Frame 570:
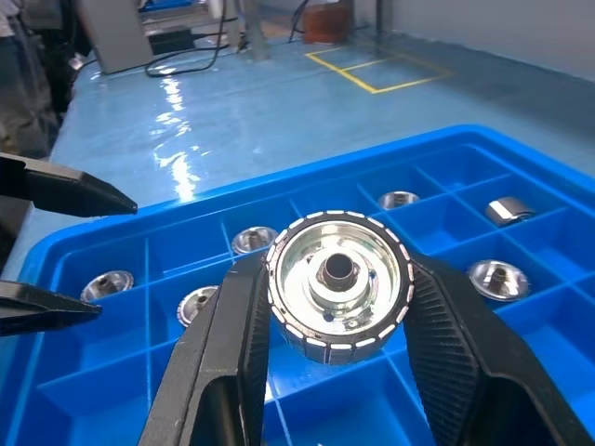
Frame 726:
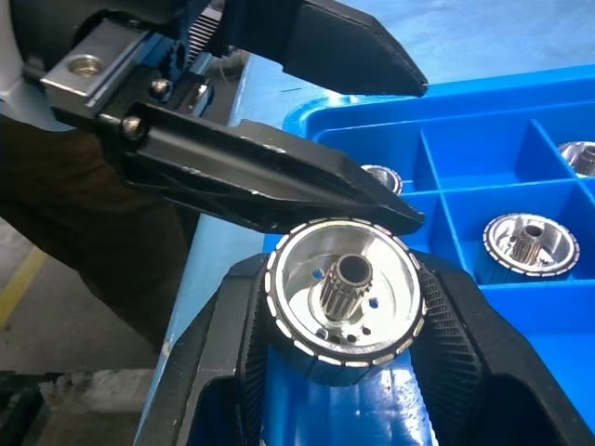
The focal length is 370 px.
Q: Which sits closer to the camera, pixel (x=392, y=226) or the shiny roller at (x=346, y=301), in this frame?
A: the shiny roller at (x=346, y=301)
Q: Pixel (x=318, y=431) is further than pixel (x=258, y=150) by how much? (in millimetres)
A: 48 millimetres
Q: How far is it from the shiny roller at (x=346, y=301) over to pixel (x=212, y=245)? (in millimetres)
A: 149 millimetres
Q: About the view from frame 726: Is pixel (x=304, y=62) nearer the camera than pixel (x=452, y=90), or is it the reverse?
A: pixel (x=304, y=62)
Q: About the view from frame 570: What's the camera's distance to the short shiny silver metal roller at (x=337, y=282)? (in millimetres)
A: 83 millimetres
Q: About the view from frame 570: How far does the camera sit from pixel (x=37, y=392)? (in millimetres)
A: 169 millimetres
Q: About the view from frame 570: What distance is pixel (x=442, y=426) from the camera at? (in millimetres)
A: 69 millimetres
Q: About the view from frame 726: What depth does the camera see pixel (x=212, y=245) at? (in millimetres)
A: 214 millimetres
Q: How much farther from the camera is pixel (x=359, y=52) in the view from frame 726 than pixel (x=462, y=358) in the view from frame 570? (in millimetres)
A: 54 millimetres
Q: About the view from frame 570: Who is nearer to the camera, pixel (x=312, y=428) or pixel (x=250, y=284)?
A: pixel (x=250, y=284)
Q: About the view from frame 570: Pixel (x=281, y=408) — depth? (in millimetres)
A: 157 millimetres
